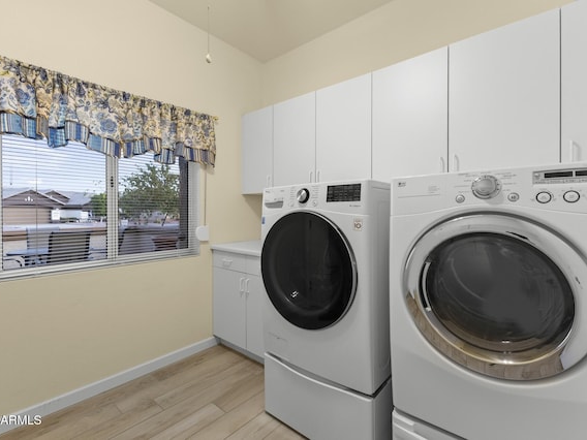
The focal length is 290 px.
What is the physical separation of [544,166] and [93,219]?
7.56 feet

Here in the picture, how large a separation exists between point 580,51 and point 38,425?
3182mm

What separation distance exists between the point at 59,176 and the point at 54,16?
2.97 feet

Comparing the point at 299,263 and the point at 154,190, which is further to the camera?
the point at 154,190

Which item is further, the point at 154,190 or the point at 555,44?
the point at 154,190

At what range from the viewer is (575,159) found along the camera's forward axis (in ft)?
4.00

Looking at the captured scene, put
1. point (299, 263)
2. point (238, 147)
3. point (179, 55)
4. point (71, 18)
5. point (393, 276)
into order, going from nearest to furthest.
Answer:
point (393, 276) → point (299, 263) → point (71, 18) → point (179, 55) → point (238, 147)

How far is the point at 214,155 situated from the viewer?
246cm

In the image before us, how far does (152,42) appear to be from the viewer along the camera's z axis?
2.12 m

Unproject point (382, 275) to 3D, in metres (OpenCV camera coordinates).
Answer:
(0.40, 0.25, 1.30)

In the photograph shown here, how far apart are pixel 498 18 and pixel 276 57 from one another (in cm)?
185

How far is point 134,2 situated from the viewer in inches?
79.5

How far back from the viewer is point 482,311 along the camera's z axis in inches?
39.4

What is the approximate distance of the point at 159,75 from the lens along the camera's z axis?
2157mm

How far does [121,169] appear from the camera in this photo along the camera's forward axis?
2028 mm

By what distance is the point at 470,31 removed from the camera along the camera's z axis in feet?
5.77

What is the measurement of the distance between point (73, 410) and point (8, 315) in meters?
0.66

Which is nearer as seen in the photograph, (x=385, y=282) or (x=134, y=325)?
(x=385, y=282)

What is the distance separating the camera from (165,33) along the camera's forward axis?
2184 mm

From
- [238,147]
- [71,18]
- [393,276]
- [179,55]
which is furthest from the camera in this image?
[238,147]

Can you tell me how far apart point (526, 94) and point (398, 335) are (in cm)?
123

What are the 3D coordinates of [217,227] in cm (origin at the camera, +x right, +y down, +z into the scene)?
(-66, 7, 255)

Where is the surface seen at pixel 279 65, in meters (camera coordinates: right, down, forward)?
(-0.13, -1.50, 2.83)
